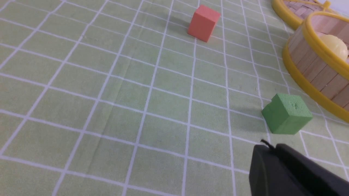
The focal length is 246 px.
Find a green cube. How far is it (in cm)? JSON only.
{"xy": [287, 114], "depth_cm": 27.0}
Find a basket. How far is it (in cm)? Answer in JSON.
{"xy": [313, 68], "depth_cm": 35.7}
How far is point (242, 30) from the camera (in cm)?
45.1
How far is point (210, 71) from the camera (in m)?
0.333
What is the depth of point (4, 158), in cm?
18.3
